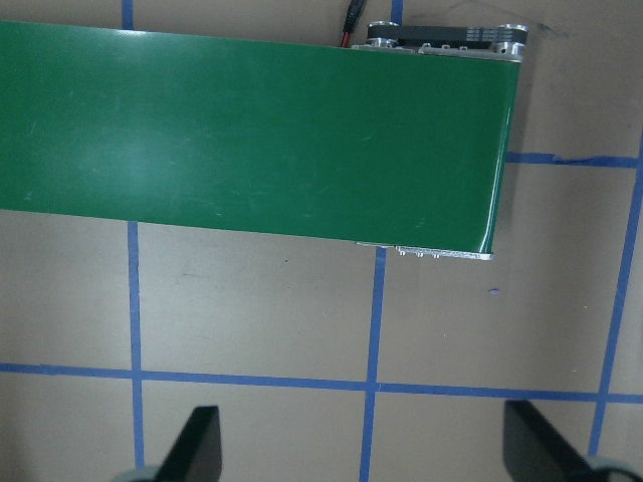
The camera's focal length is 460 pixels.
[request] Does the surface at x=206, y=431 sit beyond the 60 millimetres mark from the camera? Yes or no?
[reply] Yes.
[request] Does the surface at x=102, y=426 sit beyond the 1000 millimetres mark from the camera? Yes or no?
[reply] No.
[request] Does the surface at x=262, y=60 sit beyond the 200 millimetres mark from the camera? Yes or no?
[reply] Yes.
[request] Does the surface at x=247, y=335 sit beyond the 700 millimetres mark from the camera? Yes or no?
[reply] No.
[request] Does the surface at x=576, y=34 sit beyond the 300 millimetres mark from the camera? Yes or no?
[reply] Yes.
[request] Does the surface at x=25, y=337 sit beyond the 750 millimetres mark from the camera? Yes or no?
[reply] No.
